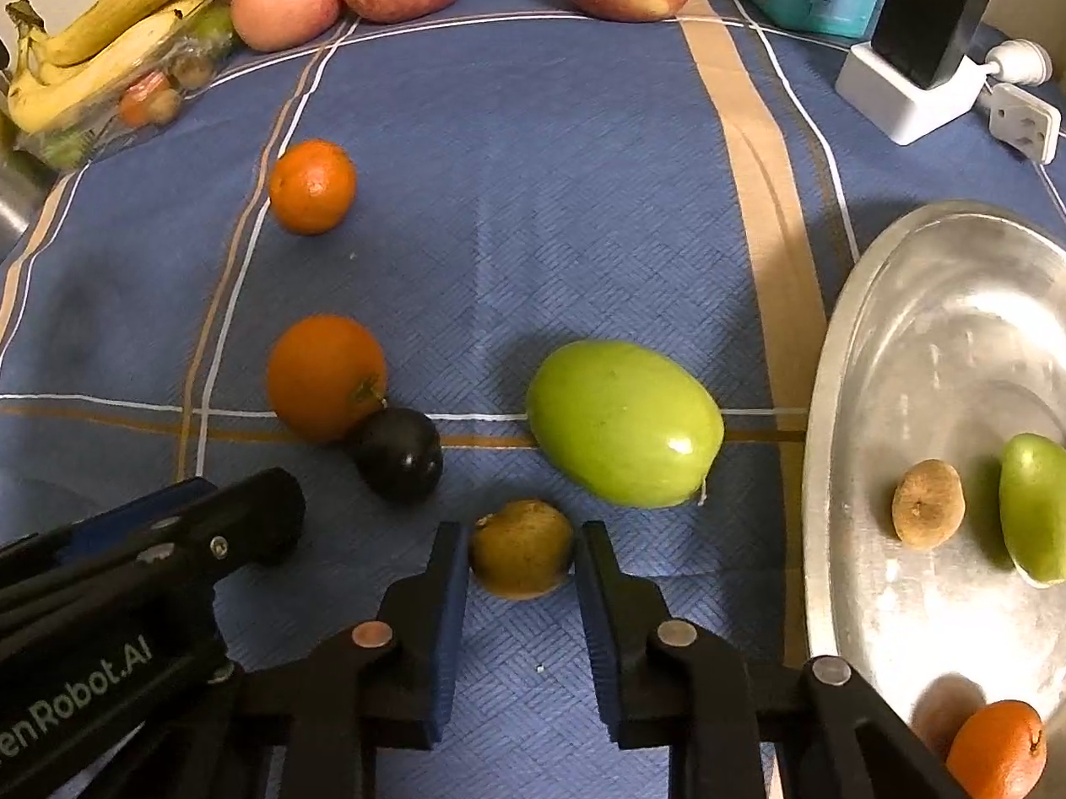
> To pick up the green fruit near (619, 416), how wide is it across (cm)? A rough figure will do. Digits only.
5
> What is the Euclidean distance between the brown kiwi near (928, 500) and the dark fruit near (393, 447) (cm)? A rough figure will do. Digits only.
15
